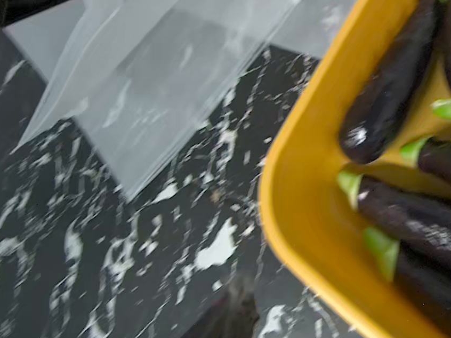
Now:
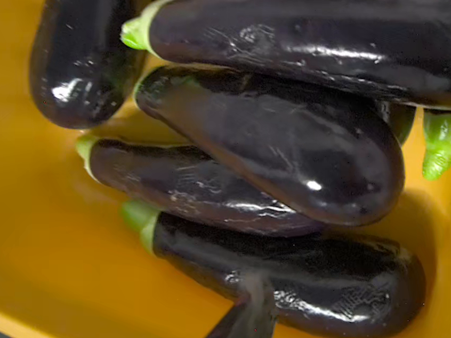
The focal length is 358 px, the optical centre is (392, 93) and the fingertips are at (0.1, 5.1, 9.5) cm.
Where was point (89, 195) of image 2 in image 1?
[336, 215]
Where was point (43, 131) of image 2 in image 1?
[325, 158]
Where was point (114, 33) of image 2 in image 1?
[401, 108]
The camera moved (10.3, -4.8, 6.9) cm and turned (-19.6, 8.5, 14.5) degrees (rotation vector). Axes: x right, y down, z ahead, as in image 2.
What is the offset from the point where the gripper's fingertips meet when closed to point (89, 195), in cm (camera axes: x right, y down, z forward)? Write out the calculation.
Match in image 1: (336, 215)
Lens distortion: small
Corrected for the turn = (336, 215) rotated by (19.6, -8.5, -14.5) degrees = (302, 107)
Parallax in x = 302 − 89 = 213 px
Pixels from centre = 302 − 392 = -90 px
Depth = (focal length × move right − pixels from centre × move ahead) ÷ parallax = (358 × 10.3 − (-90) × 6.9) ÷ 213 = (3687.4 − (-621)) ÷ 213 = 4308.4 ÷ 213 = 20.2 cm
Right of the camera ≈ -17.1 cm
Down from the camera ≈ 5.3 cm
From the fingertips = (right, down, depth) − fingertips = (-17.1, 5.3, 20.2) − (0.1, 5.1, 9.5) = (-17.2, 0.2, 10.7) cm
If I closed now, would that point be between the fingertips? no
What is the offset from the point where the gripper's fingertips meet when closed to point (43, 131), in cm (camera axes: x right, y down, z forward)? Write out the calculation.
Match in image 1: (325, 158)
Lens distortion: small
Corrected for the turn = (325, 158) rotated by (19.6, -8.5, -14.5) degrees = (273, 58)
Parallax in x = 273 − 43 = 230 px
Pixels from centre = 273 − 392 = -119 px
Depth = (focal length × move right − pixels from centre × move ahead) ÷ parallax = (358 × 10.3 − (-119) × 6.9) ÷ 230 = (3687.4 − (-821.1)) ÷ 230 = 4508.5 ÷ 230 = 19.6 cm
Right of the camera ≈ -19.1 cm
Down from the camera ≈ 1.9 cm
From the fingertips = (right, down, depth) − fingertips = (-19.1, 1.9, 19.6) − (0.1, 5.1, 9.5) = (-19.2, -3.2, 10.1) cm
If I closed now, would that point be between the fingertips? no
